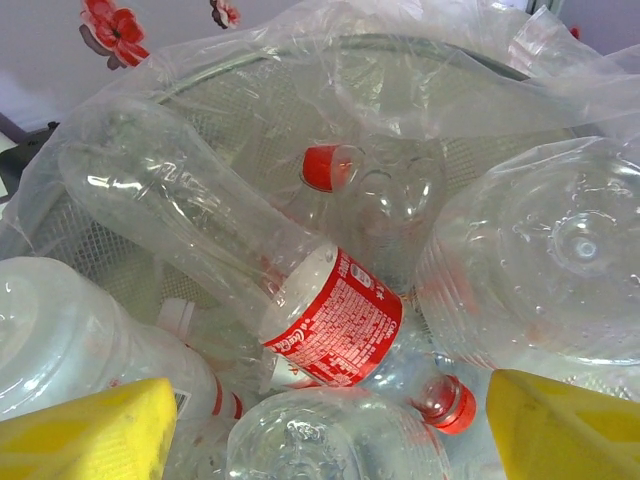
Operator: Which lateral side of the fingertips, as seen in the photo, is the bottle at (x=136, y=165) on?
Robot: Left.
Operator: I'm trying to figure out the layout here. Is the white-red label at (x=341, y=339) on the left or the right of the bottle in the photo?
Robot: Right.
Operator: Down or up in the image: which way moves the gripper away from the bottle?
Robot: Down.
Operator: Compared to the white-red label, which way vertically is the bottle in the image, down or up?
Robot: Up.
